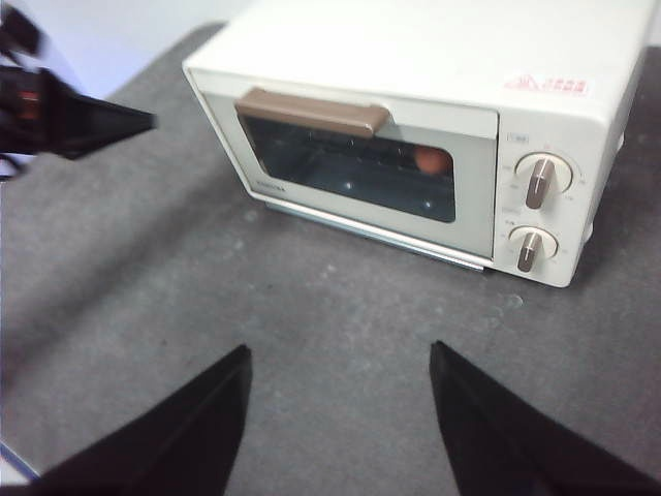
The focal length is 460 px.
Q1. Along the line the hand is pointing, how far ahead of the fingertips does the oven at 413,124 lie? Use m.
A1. 0.247 m from the fingertips.

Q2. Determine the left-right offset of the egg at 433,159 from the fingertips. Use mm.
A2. 77 mm to the right, approximately.

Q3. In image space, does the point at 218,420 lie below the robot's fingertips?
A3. Yes.

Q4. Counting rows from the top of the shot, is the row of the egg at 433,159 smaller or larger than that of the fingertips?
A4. The row number is smaller for the egg at 433,159.

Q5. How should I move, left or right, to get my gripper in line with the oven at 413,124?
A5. I'm going with right.

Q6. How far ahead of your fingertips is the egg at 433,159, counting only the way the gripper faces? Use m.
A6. Close to 0.278 m.

